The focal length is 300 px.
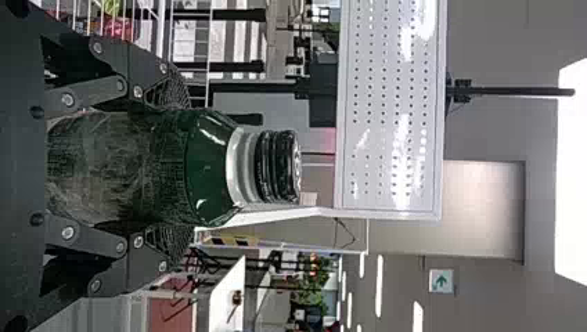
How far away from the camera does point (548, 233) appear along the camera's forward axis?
6.145 feet

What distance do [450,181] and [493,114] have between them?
811 mm

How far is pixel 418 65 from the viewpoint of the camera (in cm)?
54.2

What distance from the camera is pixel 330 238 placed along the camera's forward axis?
7.087 feet

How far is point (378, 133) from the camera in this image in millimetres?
541

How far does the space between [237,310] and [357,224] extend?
0.936 meters

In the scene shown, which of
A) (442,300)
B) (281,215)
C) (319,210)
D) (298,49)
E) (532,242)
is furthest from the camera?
(298,49)

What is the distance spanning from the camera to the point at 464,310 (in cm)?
260.2

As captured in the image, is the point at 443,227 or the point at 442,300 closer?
the point at 443,227

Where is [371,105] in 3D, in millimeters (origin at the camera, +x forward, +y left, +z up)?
(543, -133, 107)

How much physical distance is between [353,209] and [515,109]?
2355mm

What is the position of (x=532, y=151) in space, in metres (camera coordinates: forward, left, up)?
(2.071, -1.630, 0.092)

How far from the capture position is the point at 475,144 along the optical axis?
2594mm

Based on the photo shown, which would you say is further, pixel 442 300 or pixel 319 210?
pixel 442 300

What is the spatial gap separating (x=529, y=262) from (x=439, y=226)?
61.4 centimetres

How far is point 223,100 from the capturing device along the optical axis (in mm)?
2328

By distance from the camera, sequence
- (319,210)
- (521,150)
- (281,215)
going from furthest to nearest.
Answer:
1. (521,150)
2. (319,210)
3. (281,215)

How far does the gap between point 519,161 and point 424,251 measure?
943 mm

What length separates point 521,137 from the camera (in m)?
2.182

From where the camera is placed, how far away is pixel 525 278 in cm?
202.6

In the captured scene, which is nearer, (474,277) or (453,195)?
(453,195)

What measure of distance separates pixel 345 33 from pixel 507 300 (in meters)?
2.483

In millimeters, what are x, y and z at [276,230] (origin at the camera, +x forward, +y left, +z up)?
(2193, 159, -479)
